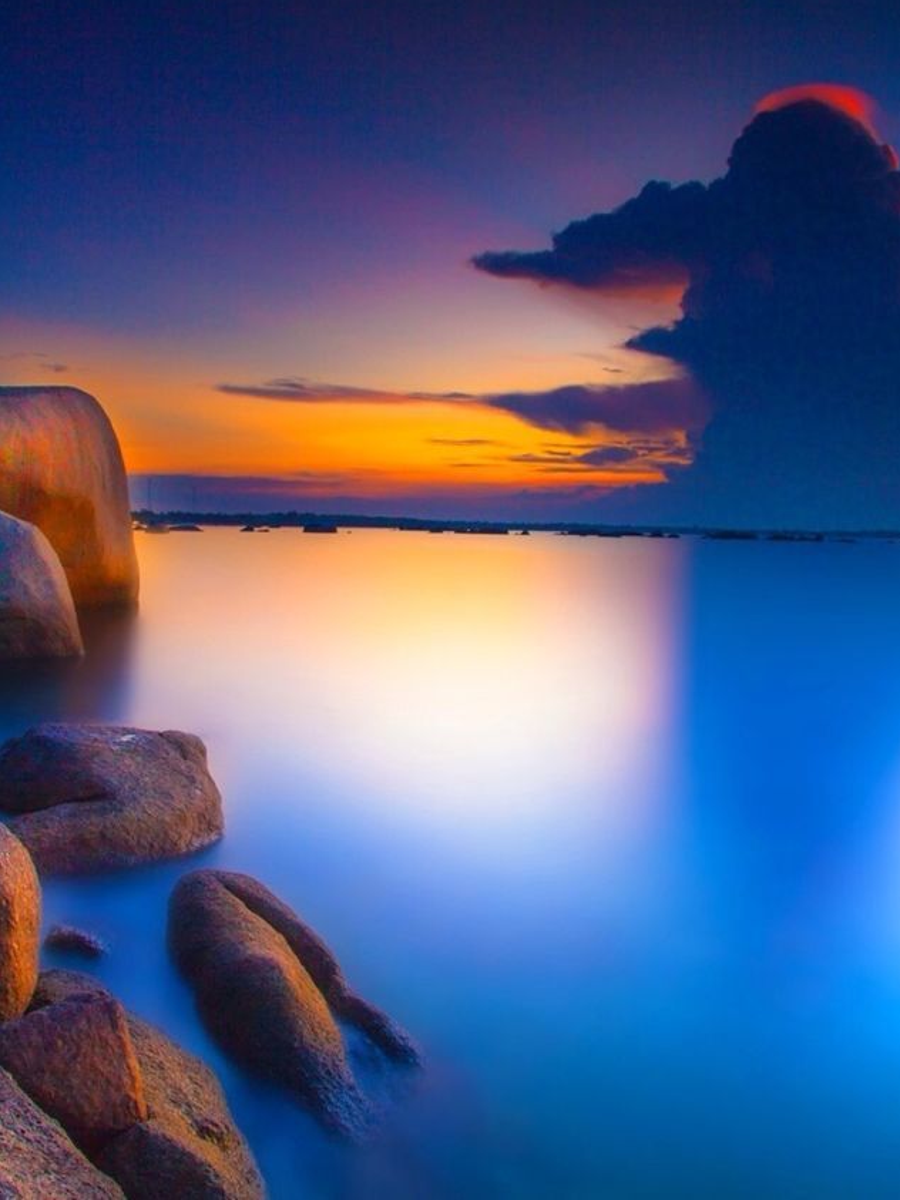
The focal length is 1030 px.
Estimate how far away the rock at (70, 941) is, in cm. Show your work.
Endpoints: (45, 935), (105, 951)
Real size ≈ 27.4 cm
Size in the image = √((105 - 45)² + (951 - 935)²) = 62 px
Depth = focal length · real size / size in the image = 1030 · 27.4 / 62 = 455.2 cm
